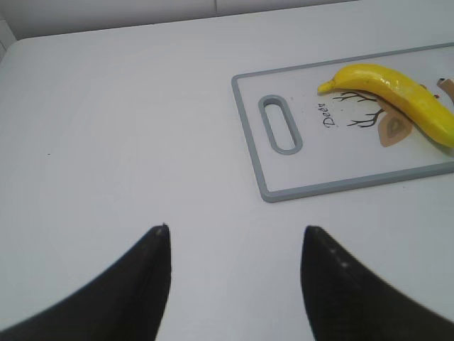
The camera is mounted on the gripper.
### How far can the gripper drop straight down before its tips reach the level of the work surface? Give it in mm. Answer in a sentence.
I'd estimate 213 millimetres.

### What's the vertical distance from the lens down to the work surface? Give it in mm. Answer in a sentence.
The camera is at 326 millimetres.

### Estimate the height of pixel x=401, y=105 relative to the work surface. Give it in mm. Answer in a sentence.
It's 19 millimetres up.

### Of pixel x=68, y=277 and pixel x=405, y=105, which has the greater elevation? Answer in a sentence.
Pixel x=405, y=105 is higher.

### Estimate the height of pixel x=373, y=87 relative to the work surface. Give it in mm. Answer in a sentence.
Its height is 19 millimetres.

